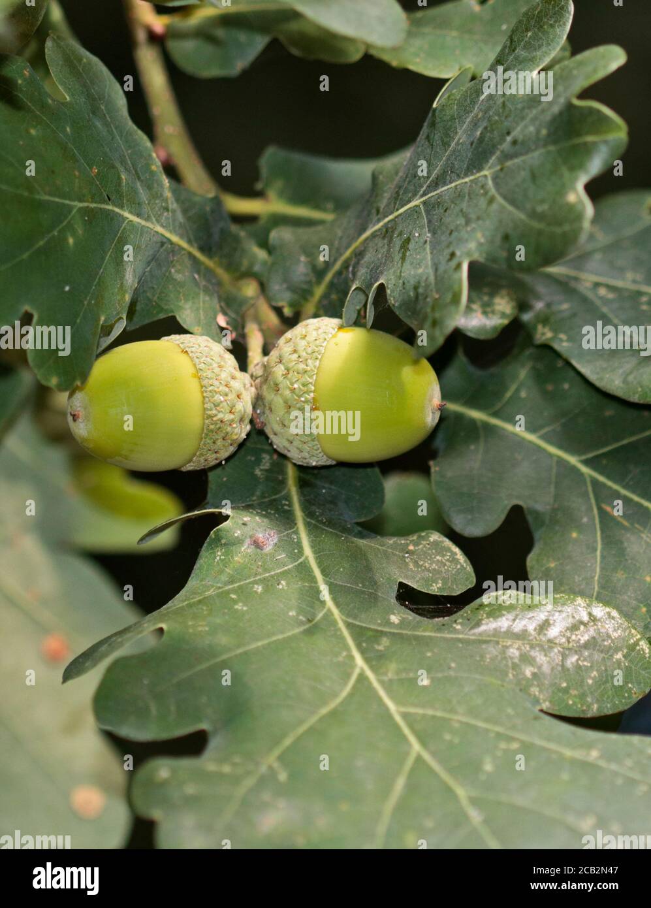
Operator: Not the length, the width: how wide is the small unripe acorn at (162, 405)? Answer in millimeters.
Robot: 15 millimeters, roughly.
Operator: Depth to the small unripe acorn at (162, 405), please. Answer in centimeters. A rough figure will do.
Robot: It's about 15 centimeters away.
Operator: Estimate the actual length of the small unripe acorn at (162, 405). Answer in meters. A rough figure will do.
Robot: Estimated 0.02 meters.
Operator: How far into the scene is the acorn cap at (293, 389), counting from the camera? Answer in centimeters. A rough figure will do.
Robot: Looks like 15 centimeters.
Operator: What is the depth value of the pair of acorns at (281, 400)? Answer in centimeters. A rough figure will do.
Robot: 16 centimeters from the camera.
